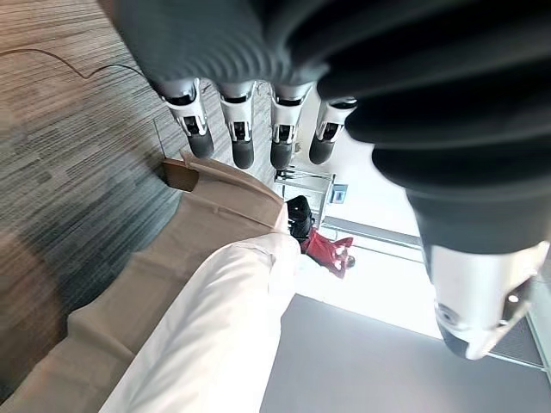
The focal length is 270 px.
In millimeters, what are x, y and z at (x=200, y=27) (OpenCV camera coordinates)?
(-19, -45, 63)

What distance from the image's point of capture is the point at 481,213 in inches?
3.35

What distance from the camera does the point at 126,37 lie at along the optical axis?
0.070m

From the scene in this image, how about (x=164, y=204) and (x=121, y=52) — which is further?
(x=164, y=204)

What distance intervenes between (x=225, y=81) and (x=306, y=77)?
0.024 meters

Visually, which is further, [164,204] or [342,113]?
[164,204]

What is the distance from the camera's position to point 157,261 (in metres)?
0.682

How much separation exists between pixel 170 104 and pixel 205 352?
552 millimetres

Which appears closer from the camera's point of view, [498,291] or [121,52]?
[498,291]

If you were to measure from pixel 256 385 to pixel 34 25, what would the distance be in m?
0.915

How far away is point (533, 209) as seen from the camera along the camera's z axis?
0.293ft

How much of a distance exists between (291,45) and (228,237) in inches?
29.21

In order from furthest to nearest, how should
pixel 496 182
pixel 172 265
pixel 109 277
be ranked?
pixel 109 277 > pixel 172 265 > pixel 496 182

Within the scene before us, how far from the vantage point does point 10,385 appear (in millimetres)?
696

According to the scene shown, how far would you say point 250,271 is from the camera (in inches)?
27.69

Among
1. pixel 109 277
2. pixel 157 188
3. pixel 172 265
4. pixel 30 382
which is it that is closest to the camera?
pixel 30 382

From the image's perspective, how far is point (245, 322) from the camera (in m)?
0.634

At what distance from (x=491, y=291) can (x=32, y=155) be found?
34.58 inches

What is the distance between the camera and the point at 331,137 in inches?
6.09

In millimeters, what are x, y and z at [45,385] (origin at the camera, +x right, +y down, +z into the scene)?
(-430, 299, 486)

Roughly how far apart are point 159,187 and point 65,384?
28.45 inches

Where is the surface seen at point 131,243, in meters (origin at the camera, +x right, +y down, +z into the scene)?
(-0.550, 0.081, 0.993)

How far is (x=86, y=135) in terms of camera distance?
0.749 metres
